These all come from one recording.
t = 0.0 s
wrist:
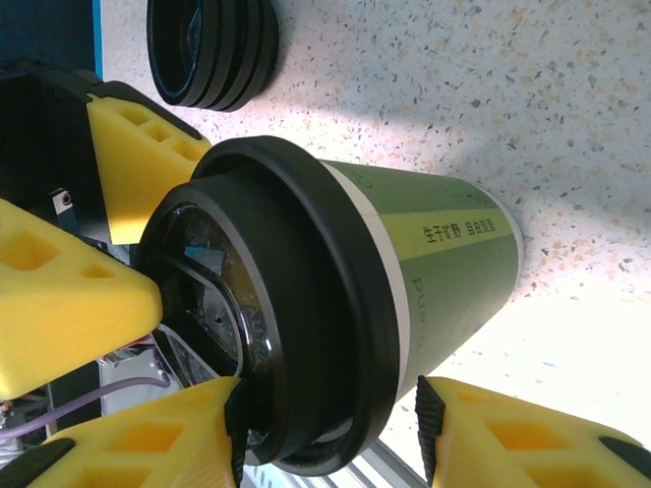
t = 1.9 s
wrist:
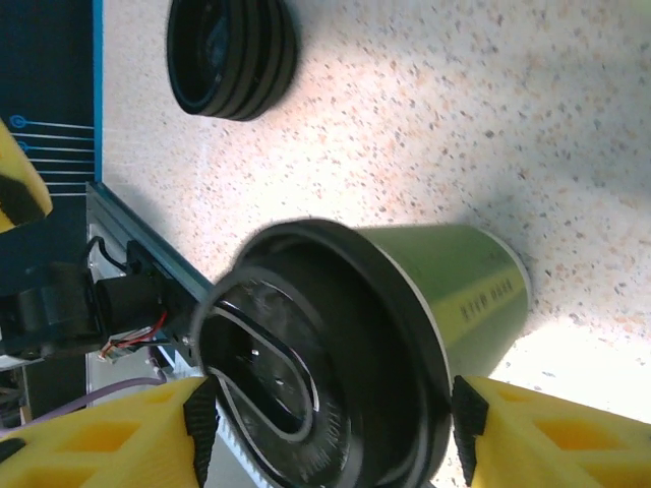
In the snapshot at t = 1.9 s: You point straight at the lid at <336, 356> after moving 0 cm to the right and 1 cm up.
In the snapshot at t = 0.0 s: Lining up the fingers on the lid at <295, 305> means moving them 1 cm to the left and 3 cm up.
